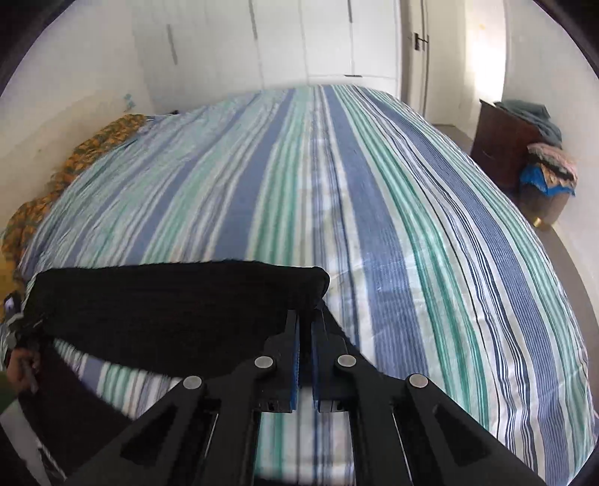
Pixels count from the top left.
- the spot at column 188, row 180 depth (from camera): 0.470 m
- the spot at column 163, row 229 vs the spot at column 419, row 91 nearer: the spot at column 163, row 229
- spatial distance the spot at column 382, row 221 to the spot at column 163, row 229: 0.369 m
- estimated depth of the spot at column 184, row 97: 1.643 m
